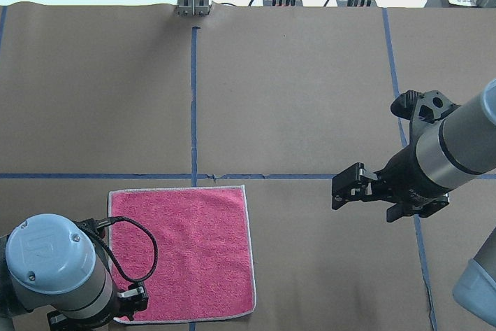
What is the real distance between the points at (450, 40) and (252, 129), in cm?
47.6
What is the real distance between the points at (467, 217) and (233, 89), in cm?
49.5
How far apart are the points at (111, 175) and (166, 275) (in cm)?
21.7
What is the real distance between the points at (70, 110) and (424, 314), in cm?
73.8
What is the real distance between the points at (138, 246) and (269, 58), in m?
0.473
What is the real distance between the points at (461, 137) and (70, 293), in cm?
43.2
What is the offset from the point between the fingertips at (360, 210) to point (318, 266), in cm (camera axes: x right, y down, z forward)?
-4.0, 9.2, 10.3
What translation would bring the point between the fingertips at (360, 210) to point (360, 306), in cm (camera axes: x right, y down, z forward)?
2.6, 15.7, 8.1
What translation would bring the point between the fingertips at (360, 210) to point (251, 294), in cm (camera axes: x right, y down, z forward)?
-15.7, 13.7, 8.1
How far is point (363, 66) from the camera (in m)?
0.986
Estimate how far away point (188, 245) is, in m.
0.847
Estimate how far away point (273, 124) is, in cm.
93.8
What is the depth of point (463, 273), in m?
0.526
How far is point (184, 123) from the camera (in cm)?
93.7
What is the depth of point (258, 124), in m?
0.938
